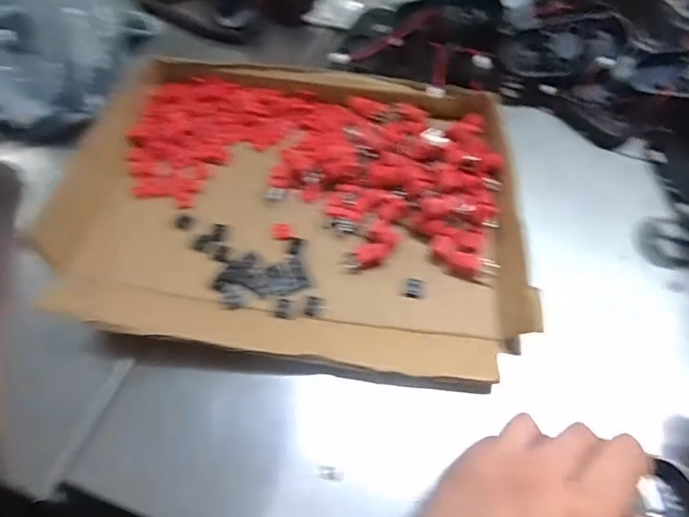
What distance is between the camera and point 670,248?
39.8cm

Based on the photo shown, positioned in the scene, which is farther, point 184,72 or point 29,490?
point 184,72

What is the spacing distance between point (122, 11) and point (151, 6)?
4.2cm

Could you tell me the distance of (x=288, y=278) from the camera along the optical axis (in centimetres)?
35.4

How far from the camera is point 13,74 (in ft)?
1.381

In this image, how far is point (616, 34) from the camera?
1.508ft

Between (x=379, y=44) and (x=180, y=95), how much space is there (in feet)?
0.650

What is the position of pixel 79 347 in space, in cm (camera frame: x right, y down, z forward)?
(-17.3, 5.8, 32.1)

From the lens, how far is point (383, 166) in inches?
15.34

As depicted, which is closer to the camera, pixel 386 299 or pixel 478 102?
pixel 386 299

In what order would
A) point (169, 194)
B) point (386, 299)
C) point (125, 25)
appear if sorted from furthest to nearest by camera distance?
point (125, 25), point (169, 194), point (386, 299)

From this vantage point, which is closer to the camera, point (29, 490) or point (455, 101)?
point (29, 490)

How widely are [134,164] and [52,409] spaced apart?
19.7 centimetres

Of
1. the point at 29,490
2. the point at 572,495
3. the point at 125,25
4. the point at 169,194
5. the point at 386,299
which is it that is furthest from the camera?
the point at 125,25

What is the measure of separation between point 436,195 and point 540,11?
26.4 centimetres

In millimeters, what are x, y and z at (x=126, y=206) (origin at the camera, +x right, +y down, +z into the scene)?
(-176, -42, 396)

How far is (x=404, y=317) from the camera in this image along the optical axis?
344 mm

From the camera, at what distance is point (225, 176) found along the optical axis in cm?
40.4

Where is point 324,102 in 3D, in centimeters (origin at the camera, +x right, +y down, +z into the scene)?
(-1.8, -13.9, 43.9)

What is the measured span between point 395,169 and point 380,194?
0.97 inches

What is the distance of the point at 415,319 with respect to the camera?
13.51 inches

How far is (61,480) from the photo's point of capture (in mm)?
282

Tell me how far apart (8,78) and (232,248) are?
0.839 feet
